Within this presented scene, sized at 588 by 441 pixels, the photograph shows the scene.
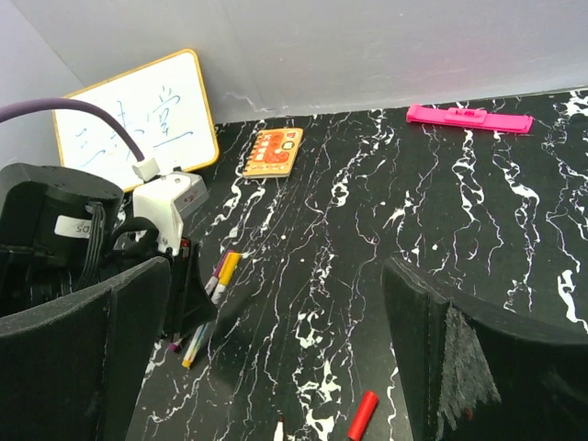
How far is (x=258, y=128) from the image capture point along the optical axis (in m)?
0.652

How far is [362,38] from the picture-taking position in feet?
1.703

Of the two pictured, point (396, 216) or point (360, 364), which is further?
point (396, 216)

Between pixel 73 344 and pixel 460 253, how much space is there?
38.2 cm

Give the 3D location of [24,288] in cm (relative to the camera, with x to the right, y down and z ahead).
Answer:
(-17.2, 4.1, 22.8)

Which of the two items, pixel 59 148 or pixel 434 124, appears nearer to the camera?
pixel 434 124

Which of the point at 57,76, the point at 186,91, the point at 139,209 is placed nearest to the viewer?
the point at 139,209

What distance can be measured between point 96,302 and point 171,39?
64.8 centimetres

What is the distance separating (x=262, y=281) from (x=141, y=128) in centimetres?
37.3

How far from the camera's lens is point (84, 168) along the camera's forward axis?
0.641m

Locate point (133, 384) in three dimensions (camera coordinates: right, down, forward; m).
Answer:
(-0.050, 0.050, 0.112)

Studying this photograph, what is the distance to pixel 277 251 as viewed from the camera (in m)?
0.469

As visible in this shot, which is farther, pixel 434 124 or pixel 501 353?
pixel 434 124

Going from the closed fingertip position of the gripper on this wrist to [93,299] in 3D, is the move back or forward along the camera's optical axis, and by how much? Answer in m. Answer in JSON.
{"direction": "back", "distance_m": 0.057}

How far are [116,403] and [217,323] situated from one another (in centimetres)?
34.0

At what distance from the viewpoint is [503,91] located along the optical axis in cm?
51.1

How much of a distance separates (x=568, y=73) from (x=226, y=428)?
23.63 inches

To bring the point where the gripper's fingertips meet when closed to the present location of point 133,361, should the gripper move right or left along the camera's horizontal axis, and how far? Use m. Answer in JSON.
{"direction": "left", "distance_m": 0.042}

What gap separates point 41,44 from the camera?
0.687 m

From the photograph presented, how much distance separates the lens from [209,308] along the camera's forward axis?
0.396 m

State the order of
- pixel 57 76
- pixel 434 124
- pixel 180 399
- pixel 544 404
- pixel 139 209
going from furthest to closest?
pixel 57 76 > pixel 434 124 > pixel 180 399 > pixel 139 209 > pixel 544 404

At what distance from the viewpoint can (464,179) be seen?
1.449 feet

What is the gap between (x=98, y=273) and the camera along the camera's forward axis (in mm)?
260

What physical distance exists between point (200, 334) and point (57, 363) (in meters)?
0.368

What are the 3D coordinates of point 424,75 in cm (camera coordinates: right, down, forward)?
(19.4, -22.0, 53.4)

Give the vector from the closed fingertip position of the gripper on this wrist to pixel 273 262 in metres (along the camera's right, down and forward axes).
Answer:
(-0.019, 0.032, 0.310)

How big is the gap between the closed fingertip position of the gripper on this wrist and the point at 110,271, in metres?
0.189
